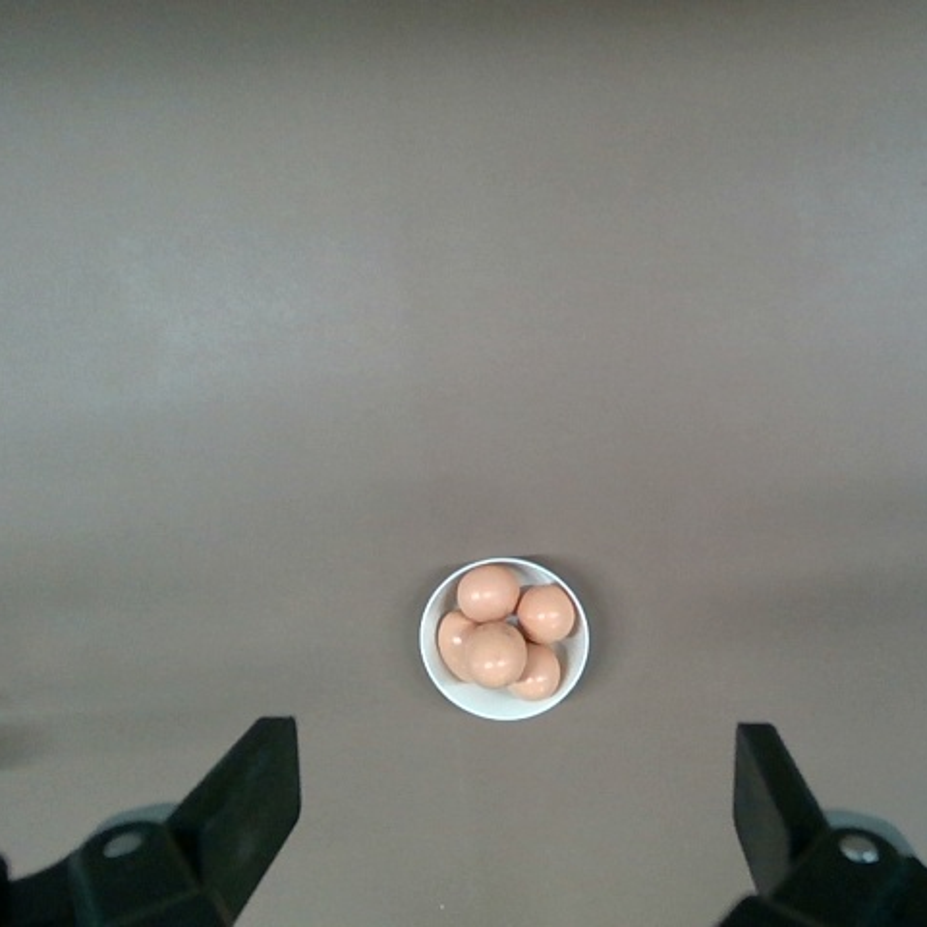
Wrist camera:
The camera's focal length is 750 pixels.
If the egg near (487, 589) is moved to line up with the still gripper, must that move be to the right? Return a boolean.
true

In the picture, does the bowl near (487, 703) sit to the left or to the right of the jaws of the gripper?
left

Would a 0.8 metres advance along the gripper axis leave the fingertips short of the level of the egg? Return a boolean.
false

